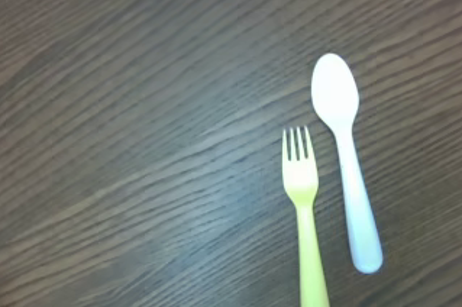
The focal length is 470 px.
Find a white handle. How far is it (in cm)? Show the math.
Pixel: (361, 222)
Edges: (342, 132), (370, 272)
Span in the image = √((370 − 342)² + (272 − 132)²) = 143 px
True span ≈ 10.5 cm
Distance from the camera = focal length × true span / span in the image = 470 × 10.5 / 143 = 34.5 cm
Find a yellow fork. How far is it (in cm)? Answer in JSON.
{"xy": [300, 170], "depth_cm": 34.7}
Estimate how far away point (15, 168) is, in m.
0.373
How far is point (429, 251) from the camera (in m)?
0.345
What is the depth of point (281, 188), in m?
0.354
